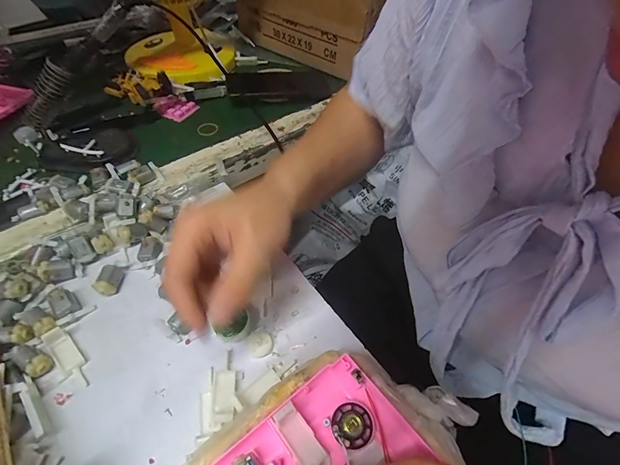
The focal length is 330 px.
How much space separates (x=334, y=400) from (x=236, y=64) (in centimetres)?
60.0

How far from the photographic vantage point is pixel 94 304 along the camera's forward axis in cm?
32.5

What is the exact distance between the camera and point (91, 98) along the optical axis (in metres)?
0.536

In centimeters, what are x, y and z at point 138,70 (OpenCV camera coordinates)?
(-29.0, -27.4, 56.6)

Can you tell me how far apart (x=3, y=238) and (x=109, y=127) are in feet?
0.683

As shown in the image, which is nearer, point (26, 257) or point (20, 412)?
point (20, 412)

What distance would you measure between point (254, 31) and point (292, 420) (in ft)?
2.210

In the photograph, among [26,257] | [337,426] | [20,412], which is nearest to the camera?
[337,426]

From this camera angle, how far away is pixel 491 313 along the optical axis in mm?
242

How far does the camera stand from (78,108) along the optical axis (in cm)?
51.0

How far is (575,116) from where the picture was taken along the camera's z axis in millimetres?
164

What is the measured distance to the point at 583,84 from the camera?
0.158 m

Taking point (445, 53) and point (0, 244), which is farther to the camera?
point (0, 244)

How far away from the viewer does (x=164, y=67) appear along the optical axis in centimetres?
57.2

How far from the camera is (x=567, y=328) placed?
19.6cm

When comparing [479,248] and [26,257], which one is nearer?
[479,248]

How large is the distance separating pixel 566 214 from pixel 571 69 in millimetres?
70

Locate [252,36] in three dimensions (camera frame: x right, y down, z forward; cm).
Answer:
(-11.3, -38.7, 65.9)

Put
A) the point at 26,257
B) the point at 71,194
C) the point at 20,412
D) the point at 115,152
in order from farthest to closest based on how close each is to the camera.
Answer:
the point at 115,152 > the point at 71,194 > the point at 26,257 > the point at 20,412

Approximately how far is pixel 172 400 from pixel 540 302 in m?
0.279

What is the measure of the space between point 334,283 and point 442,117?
0.265m

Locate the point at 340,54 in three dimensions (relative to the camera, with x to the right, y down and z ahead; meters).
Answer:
(0.052, -0.306, 0.575)

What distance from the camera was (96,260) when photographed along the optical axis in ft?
1.159
